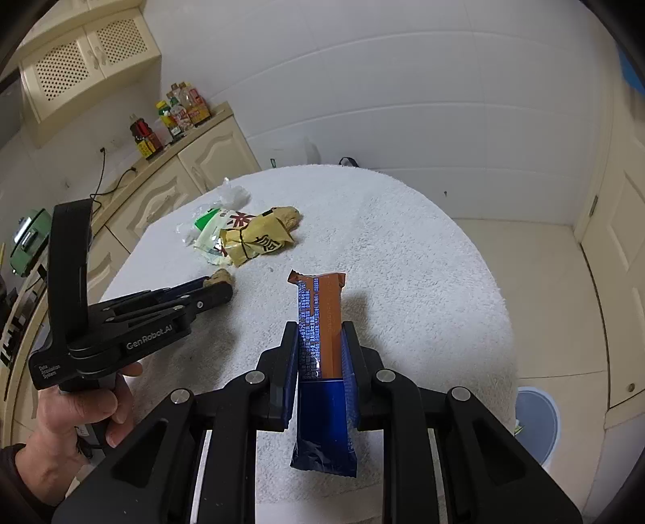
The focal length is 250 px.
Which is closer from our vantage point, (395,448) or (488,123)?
(395,448)

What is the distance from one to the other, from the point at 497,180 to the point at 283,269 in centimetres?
110.6

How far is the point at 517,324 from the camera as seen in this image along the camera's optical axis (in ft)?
2.180

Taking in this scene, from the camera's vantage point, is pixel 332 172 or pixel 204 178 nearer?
pixel 332 172

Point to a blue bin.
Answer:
(538, 419)

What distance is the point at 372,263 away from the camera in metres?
0.181

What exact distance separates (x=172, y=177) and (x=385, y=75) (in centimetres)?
91.6

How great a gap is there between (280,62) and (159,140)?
2.536 ft

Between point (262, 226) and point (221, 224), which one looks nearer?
point (262, 226)

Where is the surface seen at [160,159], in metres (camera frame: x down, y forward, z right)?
(-0.411, 0.762, -0.603)

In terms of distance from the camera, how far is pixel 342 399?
9.5 centimetres

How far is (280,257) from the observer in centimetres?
22.0

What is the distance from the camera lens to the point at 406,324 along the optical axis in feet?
0.460

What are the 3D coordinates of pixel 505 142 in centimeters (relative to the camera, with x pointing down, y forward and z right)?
(-49.3, 68.6, 76.8)

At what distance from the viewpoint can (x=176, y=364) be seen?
0.580 feet

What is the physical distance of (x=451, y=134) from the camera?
2.561 feet

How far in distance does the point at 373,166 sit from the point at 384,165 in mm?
56

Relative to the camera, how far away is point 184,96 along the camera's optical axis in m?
0.881
